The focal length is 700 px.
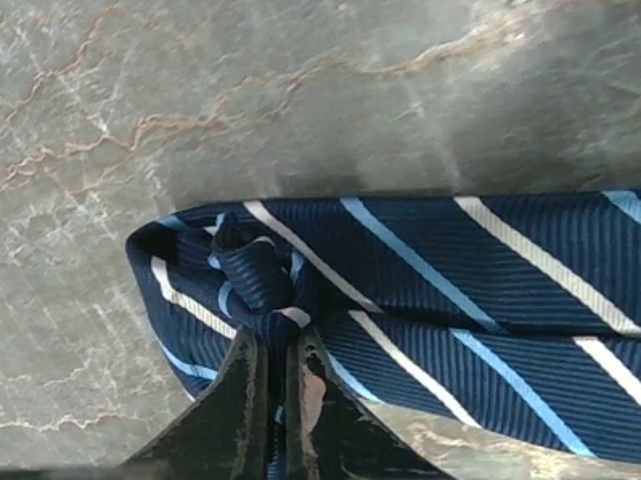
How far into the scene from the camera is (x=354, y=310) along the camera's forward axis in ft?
0.509

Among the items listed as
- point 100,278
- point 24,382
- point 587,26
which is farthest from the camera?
point 24,382

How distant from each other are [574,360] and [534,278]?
0.058 ft

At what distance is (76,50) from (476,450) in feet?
0.439

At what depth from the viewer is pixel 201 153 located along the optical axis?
16.0 centimetres

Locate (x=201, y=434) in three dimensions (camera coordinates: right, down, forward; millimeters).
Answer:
(-15, 25, 87)

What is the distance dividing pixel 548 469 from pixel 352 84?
0.314 feet

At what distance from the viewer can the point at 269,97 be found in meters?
0.144

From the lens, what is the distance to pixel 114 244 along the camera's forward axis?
0.625 feet

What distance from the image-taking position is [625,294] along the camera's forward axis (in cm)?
12.4

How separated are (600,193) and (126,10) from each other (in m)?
0.104

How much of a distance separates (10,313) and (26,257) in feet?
0.109

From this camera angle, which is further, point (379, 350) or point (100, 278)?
point (100, 278)

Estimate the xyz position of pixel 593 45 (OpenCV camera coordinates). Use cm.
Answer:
(4.3, -3.1, 11.2)

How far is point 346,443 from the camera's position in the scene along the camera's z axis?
0.084m

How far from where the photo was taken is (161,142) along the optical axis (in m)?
0.165

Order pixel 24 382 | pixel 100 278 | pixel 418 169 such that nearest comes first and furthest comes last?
pixel 418 169 < pixel 100 278 < pixel 24 382

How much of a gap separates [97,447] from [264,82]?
0.556 feet

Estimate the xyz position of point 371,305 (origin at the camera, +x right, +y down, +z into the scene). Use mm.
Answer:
(11, 14, 153)

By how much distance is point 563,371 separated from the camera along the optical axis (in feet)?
0.445

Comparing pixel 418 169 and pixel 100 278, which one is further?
pixel 100 278

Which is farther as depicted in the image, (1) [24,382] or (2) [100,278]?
(1) [24,382]

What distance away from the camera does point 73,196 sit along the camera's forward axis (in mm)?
189
